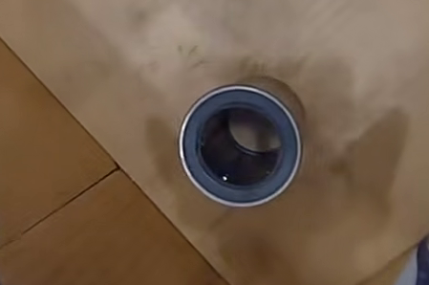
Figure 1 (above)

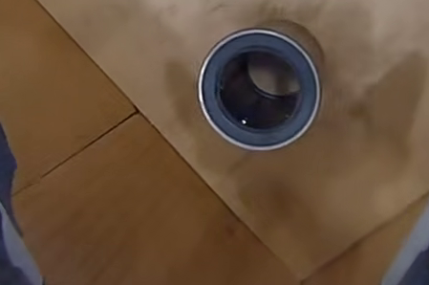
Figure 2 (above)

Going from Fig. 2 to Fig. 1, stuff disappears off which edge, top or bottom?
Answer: bottom
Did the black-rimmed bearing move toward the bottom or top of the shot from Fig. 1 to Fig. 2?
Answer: top
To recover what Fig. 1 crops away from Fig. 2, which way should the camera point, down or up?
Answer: down
